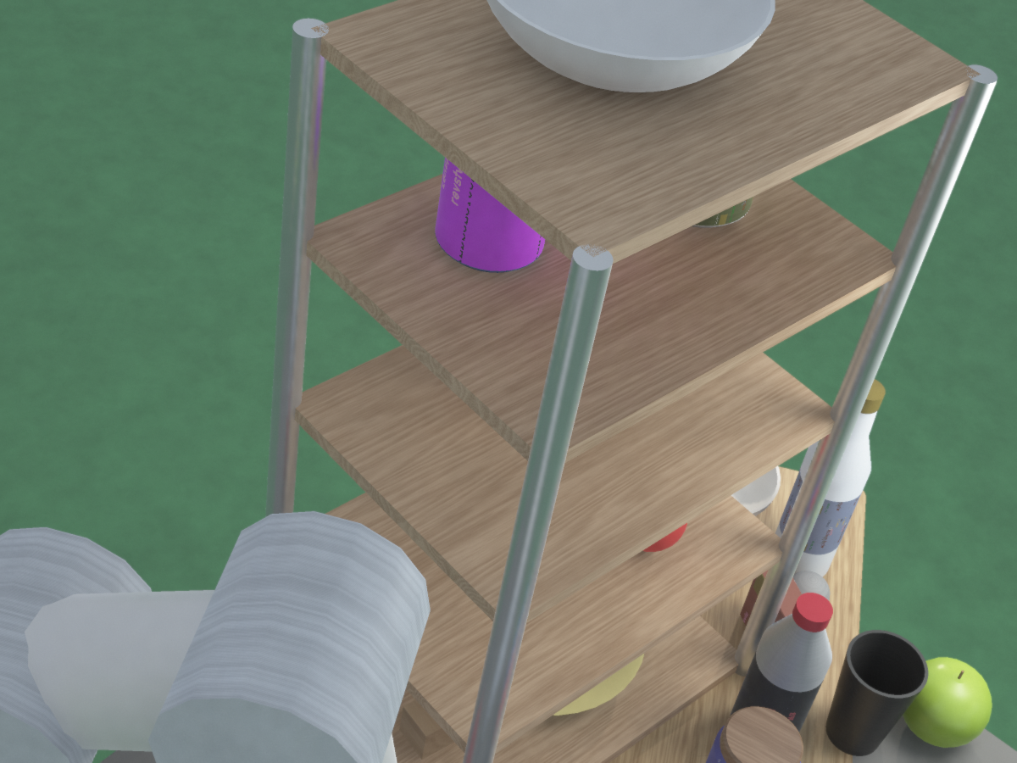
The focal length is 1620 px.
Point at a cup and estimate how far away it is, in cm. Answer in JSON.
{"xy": [868, 707], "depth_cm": 136.0}
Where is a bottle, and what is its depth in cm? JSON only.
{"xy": [790, 661], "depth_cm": 130.8}
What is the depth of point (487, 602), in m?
1.070
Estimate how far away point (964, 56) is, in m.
3.822
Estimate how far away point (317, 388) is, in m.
1.191
